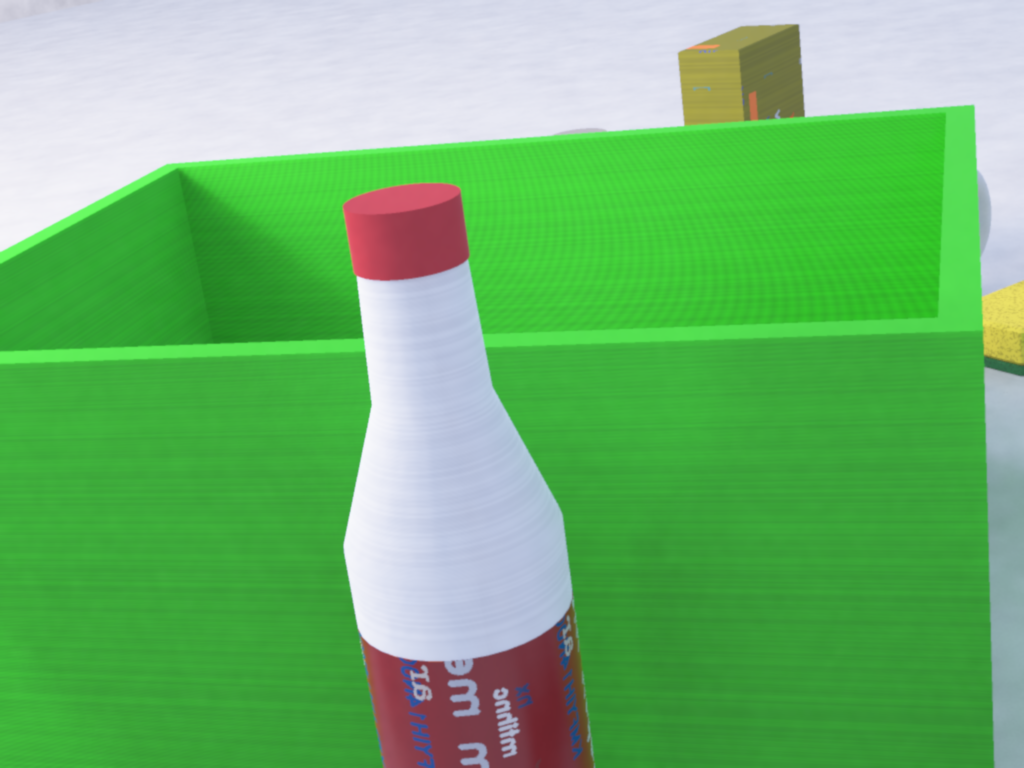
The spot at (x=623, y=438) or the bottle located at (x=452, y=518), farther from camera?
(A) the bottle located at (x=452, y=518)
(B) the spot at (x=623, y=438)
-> (B) the spot at (x=623, y=438)
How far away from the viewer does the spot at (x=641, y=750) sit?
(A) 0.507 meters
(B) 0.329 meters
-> (A) 0.507 meters
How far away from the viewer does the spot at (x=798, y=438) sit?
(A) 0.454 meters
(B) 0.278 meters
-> (A) 0.454 meters
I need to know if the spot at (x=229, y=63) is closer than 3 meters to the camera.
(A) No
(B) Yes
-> (B) Yes
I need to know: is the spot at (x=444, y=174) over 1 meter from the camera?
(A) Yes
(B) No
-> (B) No
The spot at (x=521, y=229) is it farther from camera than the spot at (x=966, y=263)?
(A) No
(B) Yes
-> (B) Yes
